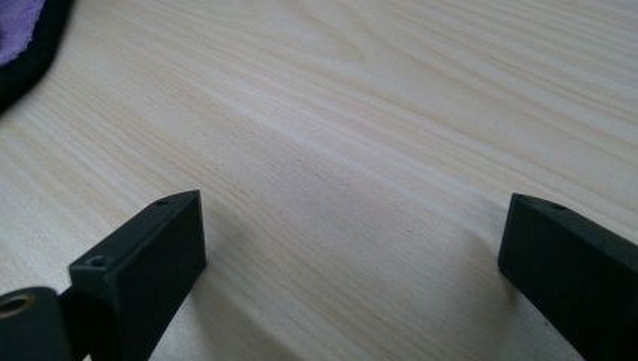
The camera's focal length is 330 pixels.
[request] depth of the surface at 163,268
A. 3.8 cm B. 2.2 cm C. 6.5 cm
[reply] C
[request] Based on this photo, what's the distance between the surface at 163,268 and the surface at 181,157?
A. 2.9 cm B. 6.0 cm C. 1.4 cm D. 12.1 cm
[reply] B
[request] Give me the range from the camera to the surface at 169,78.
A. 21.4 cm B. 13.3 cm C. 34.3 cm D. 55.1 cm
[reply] B
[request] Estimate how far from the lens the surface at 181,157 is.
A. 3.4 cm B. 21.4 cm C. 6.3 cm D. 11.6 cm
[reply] D
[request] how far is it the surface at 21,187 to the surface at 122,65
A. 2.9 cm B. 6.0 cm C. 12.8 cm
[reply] B
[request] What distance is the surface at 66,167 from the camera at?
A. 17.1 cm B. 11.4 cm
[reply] B
